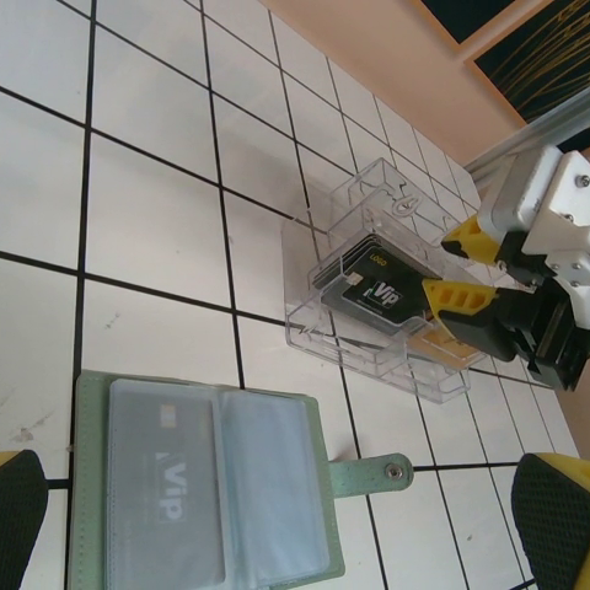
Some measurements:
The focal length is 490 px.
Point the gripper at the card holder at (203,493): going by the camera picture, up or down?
down

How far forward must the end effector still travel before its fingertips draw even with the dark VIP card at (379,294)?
0.241m

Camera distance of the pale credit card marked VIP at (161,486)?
0.219m

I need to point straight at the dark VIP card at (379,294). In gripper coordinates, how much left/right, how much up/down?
0.073m to the right / 0.078m down

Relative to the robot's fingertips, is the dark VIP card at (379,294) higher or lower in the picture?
higher

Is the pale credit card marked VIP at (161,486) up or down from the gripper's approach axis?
down

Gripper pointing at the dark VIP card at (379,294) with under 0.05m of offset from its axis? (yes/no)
no

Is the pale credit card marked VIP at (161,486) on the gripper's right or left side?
left

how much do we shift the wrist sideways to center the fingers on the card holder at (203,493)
0.034m to the left

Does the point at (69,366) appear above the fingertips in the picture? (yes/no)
yes

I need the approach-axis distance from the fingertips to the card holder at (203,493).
0.096m

